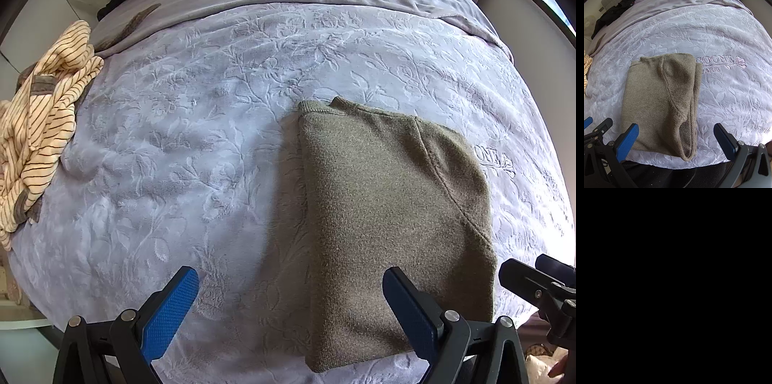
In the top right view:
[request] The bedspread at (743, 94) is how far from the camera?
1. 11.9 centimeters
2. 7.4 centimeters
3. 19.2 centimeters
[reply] 3
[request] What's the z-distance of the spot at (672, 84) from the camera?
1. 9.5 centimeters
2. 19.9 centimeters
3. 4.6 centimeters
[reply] 2
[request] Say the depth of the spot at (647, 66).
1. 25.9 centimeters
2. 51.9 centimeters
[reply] 1
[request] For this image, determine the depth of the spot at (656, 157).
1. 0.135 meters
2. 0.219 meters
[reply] 2
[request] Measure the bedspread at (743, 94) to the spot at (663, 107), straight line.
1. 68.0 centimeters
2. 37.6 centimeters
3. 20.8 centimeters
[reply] 3
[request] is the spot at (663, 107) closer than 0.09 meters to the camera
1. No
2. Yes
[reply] 1
